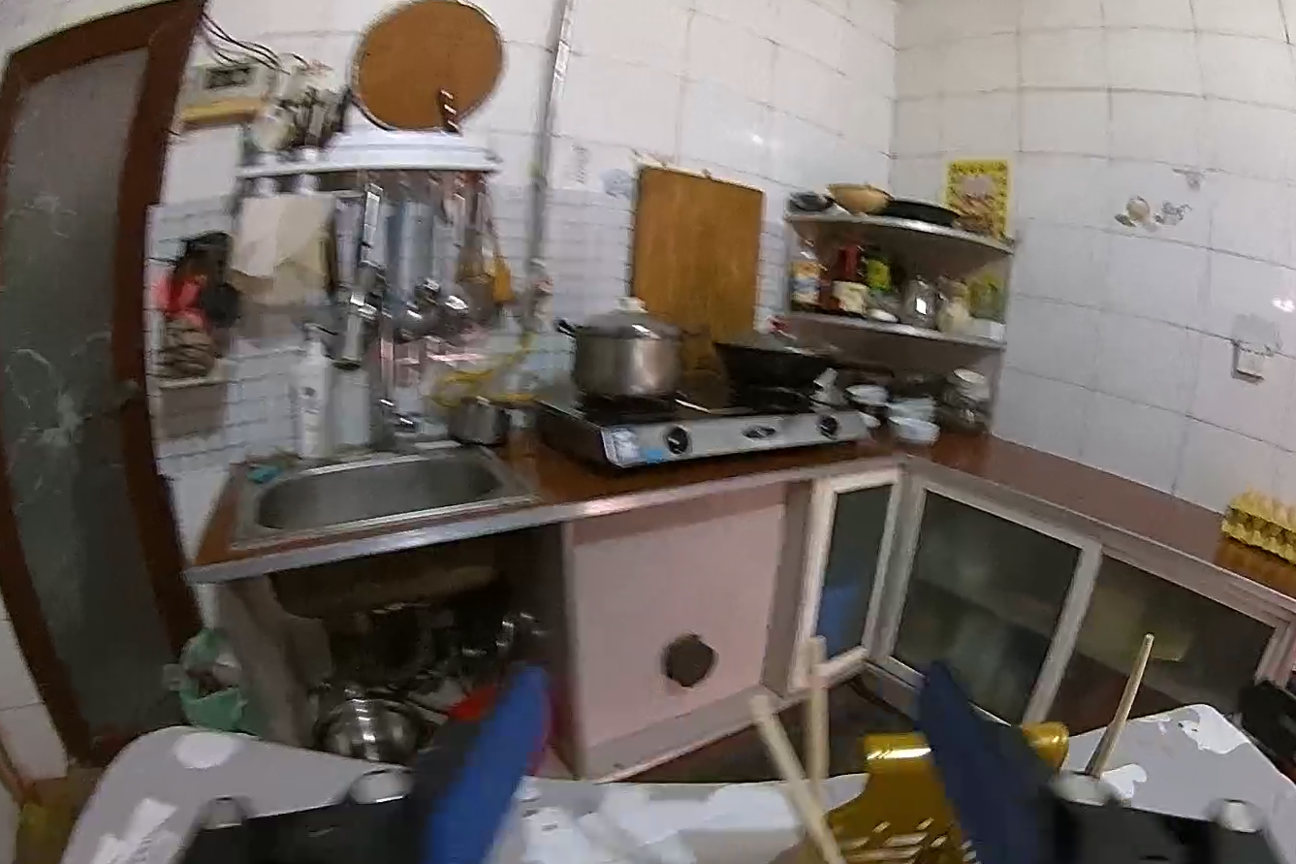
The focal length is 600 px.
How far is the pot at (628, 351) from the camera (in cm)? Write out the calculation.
Real span ≈ 23.0 cm
Edges: (572, 370), (681, 337)
Span in pixels = √((681 - 572)² + (370 - 337)²) = 114 px
Depth = focal length · real span / span in pixels = 600 · 23.0 / 114 = 121.1 cm
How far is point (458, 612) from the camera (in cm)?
132.8
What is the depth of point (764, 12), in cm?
139.6
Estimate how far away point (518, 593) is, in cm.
119.3
